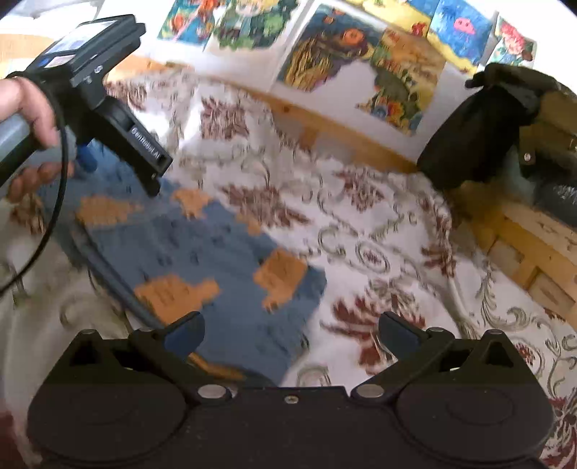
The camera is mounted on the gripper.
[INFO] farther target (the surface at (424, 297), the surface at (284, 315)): surface at (424, 297)
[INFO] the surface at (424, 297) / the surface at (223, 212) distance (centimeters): 29.5
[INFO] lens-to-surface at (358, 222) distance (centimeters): 56.1
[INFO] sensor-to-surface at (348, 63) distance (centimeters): 78.0
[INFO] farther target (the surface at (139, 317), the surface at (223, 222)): surface at (223, 222)
